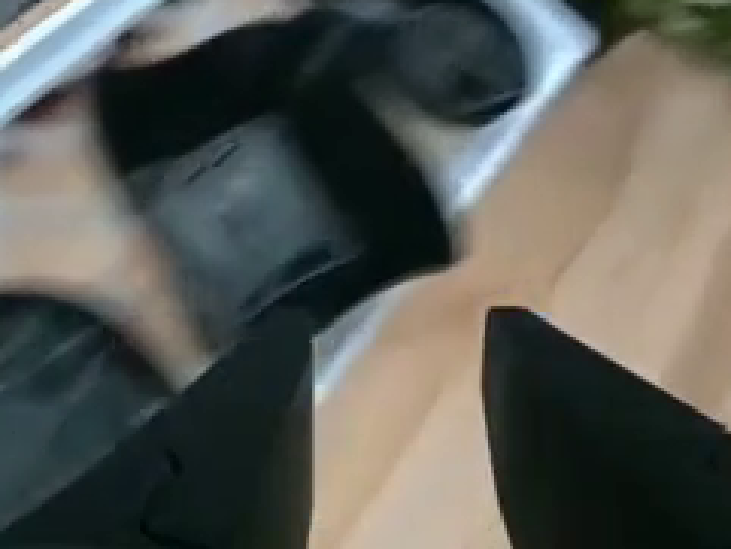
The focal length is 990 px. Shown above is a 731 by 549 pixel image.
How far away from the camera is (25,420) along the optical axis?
23.7 cm

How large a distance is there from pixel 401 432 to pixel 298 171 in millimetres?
202

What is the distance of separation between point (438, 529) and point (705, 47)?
274 mm

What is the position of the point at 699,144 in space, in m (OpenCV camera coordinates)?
(0.212, -0.084, 0.634)

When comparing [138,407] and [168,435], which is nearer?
[168,435]

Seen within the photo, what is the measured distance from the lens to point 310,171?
0.303 m

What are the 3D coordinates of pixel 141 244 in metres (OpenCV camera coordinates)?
(-0.061, -0.008, 0.266)

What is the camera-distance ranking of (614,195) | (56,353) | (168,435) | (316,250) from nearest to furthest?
(168,435) < (56,353) < (316,250) < (614,195)

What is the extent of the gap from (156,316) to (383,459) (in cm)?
23.1

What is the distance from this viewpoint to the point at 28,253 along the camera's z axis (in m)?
0.277

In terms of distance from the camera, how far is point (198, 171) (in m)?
0.288

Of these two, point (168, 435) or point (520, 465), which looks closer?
point (168, 435)

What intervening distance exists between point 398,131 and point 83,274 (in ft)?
0.348

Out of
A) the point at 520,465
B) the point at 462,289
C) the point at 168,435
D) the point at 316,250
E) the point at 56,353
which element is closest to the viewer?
the point at 168,435

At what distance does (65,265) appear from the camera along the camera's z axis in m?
0.274

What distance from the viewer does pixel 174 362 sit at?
0.248m

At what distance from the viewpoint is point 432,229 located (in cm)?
28.8

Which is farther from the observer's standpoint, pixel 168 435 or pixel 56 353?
pixel 56 353

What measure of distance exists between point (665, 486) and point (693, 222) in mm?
565

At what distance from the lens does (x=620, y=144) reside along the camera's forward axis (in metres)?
0.607

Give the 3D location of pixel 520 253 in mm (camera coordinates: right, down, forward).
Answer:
(83, -12, 542)

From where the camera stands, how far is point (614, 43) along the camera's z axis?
0.582m
